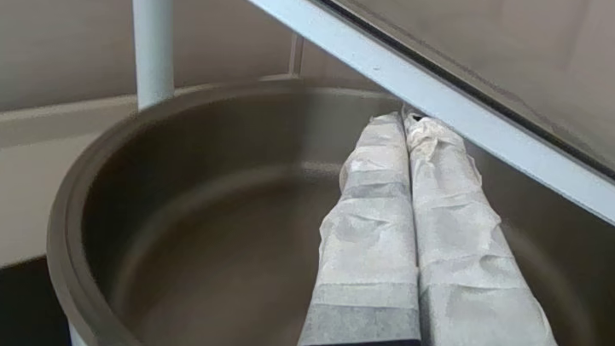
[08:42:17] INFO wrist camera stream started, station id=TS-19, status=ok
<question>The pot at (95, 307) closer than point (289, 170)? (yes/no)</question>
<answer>Yes</answer>
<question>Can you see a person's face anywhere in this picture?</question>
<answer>No, there is no face in view.</answer>
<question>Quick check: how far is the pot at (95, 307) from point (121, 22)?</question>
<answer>43.7 centimeters</answer>
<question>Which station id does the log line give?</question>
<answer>TS-19</answer>
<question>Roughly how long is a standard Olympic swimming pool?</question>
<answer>An Olympic swimming pool is 50 metres long.</answer>
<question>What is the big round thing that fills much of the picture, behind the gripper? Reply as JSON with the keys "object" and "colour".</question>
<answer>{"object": "pot or basin", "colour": "brownish grey"}</answer>
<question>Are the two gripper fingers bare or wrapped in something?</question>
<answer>They are wrapped in whitish, wrinkled tape.</answer>
